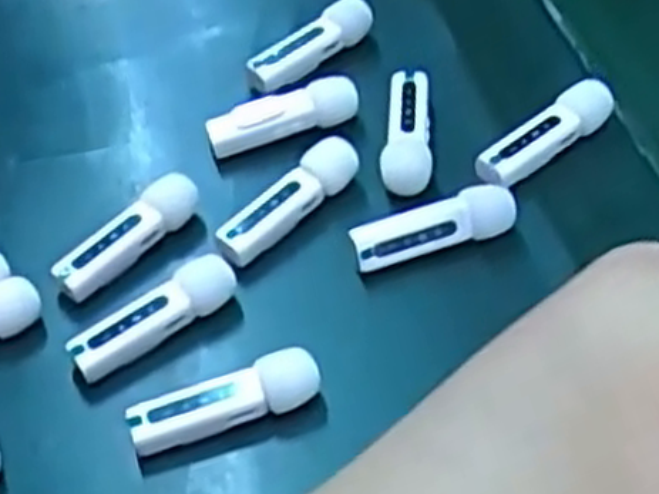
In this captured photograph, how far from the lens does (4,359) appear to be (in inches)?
15.51

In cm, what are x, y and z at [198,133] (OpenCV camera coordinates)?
(-5.5, -4.8, 45.9)

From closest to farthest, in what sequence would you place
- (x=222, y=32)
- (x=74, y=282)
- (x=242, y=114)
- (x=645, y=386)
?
1. (x=645, y=386)
2. (x=74, y=282)
3. (x=242, y=114)
4. (x=222, y=32)

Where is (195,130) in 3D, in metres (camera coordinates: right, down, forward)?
(-0.057, -0.050, 0.461)

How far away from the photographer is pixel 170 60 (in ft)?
1.656

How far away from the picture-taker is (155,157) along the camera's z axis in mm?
454

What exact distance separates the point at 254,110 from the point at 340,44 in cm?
6.4

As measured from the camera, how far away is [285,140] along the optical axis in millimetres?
451

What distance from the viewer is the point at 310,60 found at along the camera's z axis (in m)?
0.481

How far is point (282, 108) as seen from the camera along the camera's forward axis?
1.463ft

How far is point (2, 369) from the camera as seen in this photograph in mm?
396

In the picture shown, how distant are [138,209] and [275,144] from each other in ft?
0.232

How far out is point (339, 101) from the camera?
0.448 meters

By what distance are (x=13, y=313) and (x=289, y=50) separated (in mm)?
172

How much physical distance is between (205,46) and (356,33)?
72mm

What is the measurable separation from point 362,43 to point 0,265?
0.636ft

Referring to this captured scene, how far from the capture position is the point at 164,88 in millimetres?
490

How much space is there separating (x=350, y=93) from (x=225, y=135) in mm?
55

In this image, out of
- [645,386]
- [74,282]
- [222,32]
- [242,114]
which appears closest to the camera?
[645,386]

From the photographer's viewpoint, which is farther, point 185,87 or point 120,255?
point 185,87

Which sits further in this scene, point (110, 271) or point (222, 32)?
point (222, 32)

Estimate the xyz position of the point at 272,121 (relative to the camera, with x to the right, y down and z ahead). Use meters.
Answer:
(-0.023, -0.051, 0.445)

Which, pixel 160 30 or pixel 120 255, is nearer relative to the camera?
pixel 120 255
